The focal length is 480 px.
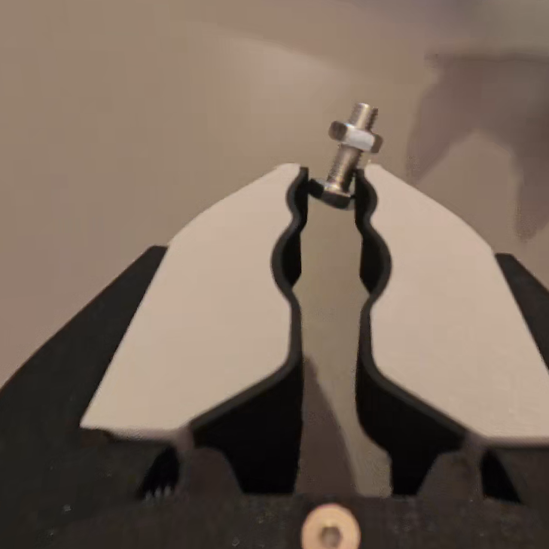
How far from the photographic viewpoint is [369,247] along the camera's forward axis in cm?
9.9

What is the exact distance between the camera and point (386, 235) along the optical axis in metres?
0.097

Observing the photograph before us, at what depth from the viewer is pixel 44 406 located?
73mm

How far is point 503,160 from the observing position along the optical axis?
289 mm

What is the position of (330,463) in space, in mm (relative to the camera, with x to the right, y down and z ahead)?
(23, 71, 197)

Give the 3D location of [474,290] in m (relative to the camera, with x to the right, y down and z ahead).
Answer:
(0.036, 0.003, 0.084)

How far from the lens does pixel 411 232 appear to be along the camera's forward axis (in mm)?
97

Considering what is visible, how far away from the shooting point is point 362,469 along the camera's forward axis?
0.645 feet

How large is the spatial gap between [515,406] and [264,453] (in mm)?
142

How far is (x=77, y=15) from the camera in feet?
0.991

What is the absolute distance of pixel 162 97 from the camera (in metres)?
0.278

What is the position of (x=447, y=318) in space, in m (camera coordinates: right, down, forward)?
(0.029, 0.007, 0.079)

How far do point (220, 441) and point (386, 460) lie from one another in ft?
0.484

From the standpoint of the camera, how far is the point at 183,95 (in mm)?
281
